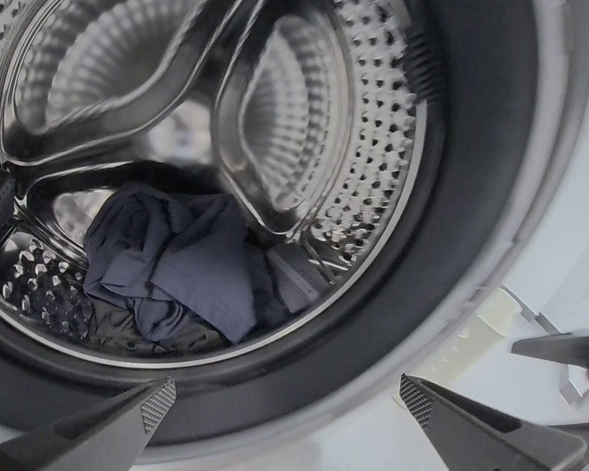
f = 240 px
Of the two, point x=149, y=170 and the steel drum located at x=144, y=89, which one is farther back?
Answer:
point x=149, y=170
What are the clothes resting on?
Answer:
the bottom of a metal washer drum
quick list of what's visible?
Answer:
washer drum, dark rubber seal, dark fabric items, gripper jaws
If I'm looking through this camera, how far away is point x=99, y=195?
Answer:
25.8 cm
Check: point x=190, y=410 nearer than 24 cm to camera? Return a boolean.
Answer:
true
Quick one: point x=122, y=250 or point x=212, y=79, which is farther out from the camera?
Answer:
point x=212, y=79
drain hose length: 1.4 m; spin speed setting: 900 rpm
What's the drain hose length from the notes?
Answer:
1.4 m
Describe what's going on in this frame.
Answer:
The view looks into an open front-loading washing machine with a perforated metal interior. A crumpled dark blue cloth item sits at the bottom with a darker piece of fabric beneath it. Dark gripper jaws with textured tips poke in along the lower edge, outside the opening.
